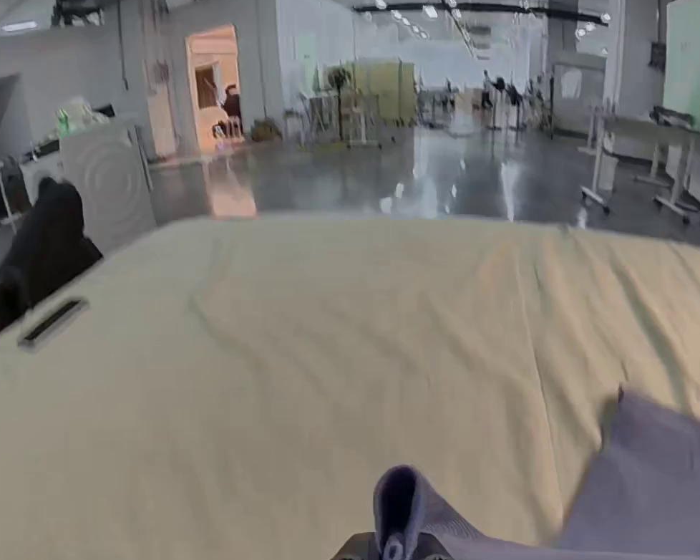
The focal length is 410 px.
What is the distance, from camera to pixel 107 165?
2118 mm

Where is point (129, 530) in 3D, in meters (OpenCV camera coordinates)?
(-0.190, 0.195, 0.263)

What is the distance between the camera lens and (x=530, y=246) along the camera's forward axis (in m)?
0.73

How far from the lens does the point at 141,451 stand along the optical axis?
0.34 metres

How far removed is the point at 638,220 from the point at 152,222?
3361mm

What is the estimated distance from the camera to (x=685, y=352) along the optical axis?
40.3 cm

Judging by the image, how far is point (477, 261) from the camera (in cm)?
67.6

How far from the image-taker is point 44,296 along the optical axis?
79.3 cm

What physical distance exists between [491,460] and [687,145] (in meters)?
3.65

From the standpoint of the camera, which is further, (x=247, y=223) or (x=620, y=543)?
(x=247, y=223)

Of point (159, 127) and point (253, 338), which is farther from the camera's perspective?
point (159, 127)

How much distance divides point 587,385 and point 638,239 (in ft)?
2.00

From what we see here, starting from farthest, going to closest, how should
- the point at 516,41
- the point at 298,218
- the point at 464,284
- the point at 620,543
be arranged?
the point at 516,41 → the point at 298,218 → the point at 464,284 → the point at 620,543

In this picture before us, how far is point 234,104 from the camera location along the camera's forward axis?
6790 millimetres

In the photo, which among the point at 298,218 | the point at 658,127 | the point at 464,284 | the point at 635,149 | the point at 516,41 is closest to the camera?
the point at 464,284

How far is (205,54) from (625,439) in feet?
26.60

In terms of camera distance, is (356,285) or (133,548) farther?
(356,285)

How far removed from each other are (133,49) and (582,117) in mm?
7526

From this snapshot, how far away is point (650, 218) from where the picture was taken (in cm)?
254.0

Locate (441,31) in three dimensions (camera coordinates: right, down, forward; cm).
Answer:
(139.8, -429.1, 610.1)

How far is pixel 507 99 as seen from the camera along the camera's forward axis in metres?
5.95

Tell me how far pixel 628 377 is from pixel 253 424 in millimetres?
408

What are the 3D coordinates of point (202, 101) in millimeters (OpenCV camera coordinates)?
(-2721, -3358, 6910)
